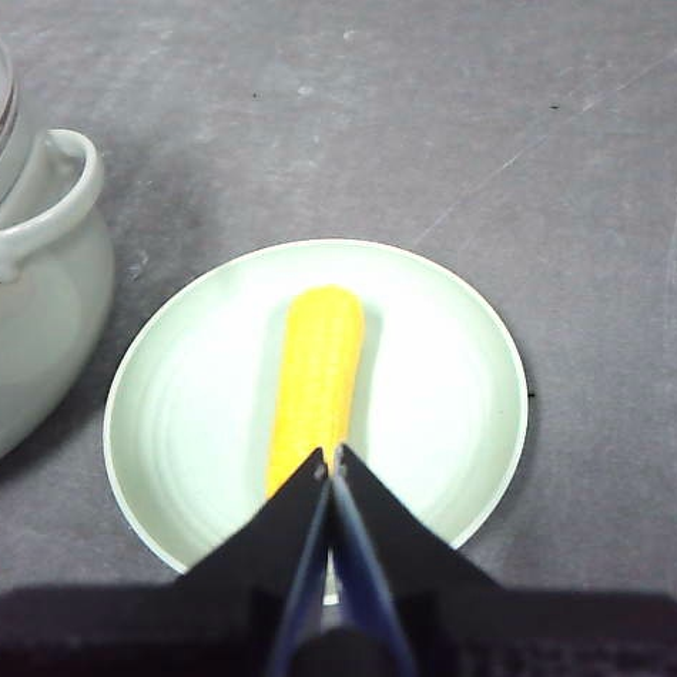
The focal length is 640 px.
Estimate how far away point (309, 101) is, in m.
0.503
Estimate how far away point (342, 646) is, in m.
0.078
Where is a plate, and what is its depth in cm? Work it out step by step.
Location: (439, 401)
Opposite edges: (104, 418), (524, 381)
Apparent size = sqrt((524 - 104)**2 + (418 - 381)**2) = 422 px
Physical size ~ 20.0 cm
Depth = focal length * physical size / apparent size = 640 * 20.0 / 422 = 30.3 cm
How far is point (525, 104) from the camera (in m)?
0.471
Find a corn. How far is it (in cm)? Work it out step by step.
Location: (325, 322)
Opposite edges: (278, 388), (351, 397)
Apparent size = sqrt((351 - 278)**2 + (397 - 388)**2) = 74 px
Physical size ~ 3.5 cm
Depth = focal length * physical size / apparent size = 640 * 3.5 / 74 = 30.3 cm
